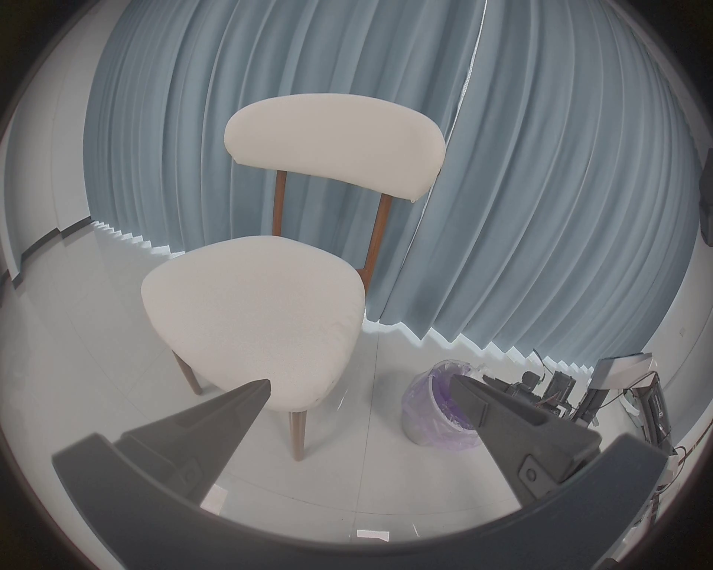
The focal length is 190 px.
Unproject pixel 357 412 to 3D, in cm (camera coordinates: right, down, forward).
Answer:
(0.5, 42.5, 56.8)

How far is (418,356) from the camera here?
32.60 inches

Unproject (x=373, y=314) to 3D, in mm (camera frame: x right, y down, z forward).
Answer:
(79, 139, 880)

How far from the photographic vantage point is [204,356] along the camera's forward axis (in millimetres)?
187

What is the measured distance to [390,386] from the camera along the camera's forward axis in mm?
674

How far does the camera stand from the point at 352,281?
0.399 meters

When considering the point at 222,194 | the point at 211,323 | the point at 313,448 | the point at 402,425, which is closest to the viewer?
the point at 211,323

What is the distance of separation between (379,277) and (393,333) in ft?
1.007

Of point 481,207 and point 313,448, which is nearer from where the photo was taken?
point 313,448

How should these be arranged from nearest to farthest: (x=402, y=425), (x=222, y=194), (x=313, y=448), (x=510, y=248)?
(x=313, y=448) → (x=402, y=425) → (x=510, y=248) → (x=222, y=194)

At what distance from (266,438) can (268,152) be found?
74.5 cm

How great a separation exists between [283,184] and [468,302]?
2.830 feet

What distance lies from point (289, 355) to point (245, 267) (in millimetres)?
215

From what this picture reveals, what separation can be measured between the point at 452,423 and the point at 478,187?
729 mm

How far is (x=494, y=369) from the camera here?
2.770ft

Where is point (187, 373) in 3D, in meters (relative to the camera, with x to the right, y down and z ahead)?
(-0.454, 0.239, 0.383)

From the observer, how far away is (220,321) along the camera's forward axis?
0.230m

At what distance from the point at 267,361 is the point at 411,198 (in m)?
0.342

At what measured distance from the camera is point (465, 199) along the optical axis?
0.613m

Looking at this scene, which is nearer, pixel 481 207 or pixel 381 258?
pixel 481 207

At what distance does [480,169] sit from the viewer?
54.2cm

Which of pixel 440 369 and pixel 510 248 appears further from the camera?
pixel 510 248

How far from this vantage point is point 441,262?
0.743m
